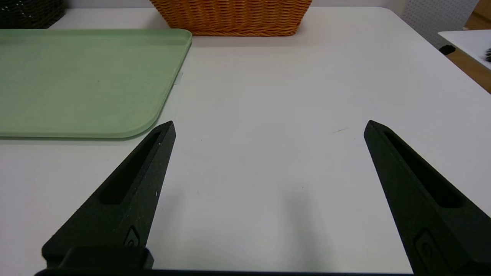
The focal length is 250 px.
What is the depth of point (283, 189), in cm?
20.5
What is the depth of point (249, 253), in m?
0.168
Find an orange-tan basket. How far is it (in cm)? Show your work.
Pixel: (212, 17)
Opposite edges: (163, 18), (302, 18)
Size in the image = 302 − 163 = 139 px
Real size ≈ 23.0 cm
Distance = focal length × real size ÷ size in the image = 250 × 23.0 ÷ 139 = 41.4 cm
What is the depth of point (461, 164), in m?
0.224
